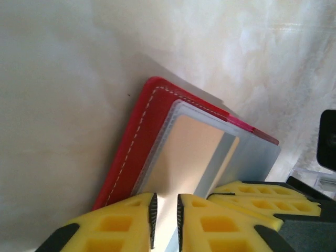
need to line up on the card holder at [130, 152], how much each way
Roughly is fine. Answer in a sentence. I'd say 1 centimeter left and 3 centimeters up.
What's the sideways correction so the jaws line up with the beige-gold card at [189, 152]? Roughly is fine. Tell me briefly. Roughly 1 centimeter right.
Going 3 centimeters along the direction the fingers point: short of the beige-gold card at [189, 152] still? no
